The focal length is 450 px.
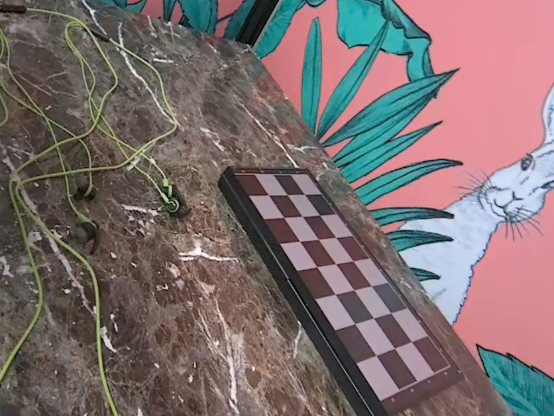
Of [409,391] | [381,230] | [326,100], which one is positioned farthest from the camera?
[326,100]

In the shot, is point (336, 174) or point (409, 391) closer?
point (409, 391)

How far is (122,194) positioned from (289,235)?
18.1 centimetres

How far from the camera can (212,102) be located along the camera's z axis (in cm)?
66.1

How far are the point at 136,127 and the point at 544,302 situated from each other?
504 mm

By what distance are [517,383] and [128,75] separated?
1.946 ft

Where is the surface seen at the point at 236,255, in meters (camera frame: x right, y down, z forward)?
(-0.044, 0.047, 0.468)

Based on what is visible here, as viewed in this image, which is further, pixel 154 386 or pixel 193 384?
pixel 193 384

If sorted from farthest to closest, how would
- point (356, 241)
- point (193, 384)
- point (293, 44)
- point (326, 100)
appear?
point (293, 44)
point (326, 100)
point (356, 241)
point (193, 384)

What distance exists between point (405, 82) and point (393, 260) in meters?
0.248

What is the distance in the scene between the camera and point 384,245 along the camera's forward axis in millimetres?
661

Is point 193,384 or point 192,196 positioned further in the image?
point 192,196

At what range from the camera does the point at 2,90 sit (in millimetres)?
413

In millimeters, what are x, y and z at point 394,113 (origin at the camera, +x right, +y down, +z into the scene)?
(159, -126, 741)

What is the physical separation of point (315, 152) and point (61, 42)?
15.81 inches

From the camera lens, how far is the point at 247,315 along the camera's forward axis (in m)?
0.419

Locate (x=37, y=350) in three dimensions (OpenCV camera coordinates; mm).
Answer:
(-162, 91, 270)

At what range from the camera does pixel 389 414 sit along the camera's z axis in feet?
1.327

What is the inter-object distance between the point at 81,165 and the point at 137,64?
9.70 inches

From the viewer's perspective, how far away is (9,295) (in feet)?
0.923

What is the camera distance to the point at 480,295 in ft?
2.137

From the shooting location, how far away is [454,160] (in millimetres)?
683

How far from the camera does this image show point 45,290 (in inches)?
11.93
